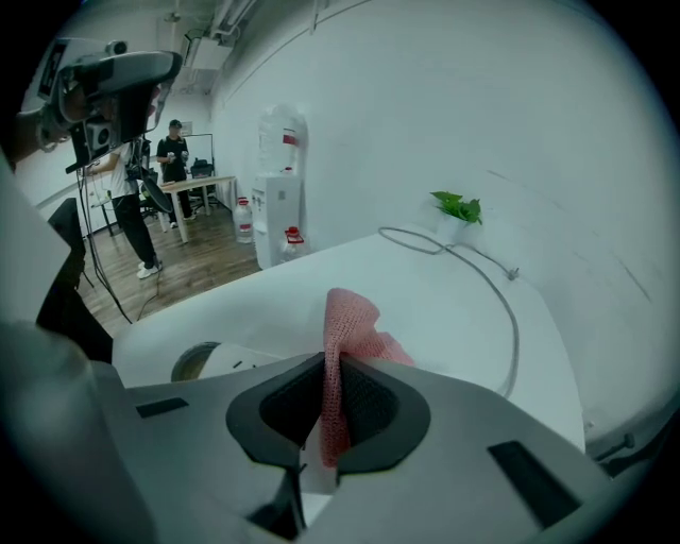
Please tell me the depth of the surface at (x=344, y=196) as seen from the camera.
90.8 centimeters
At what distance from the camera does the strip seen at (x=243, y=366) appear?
9.8 centimeters
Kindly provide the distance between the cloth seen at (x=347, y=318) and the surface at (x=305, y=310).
10.0 centimeters
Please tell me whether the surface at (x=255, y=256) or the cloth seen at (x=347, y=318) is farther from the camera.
the surface at (x=255, y=256)
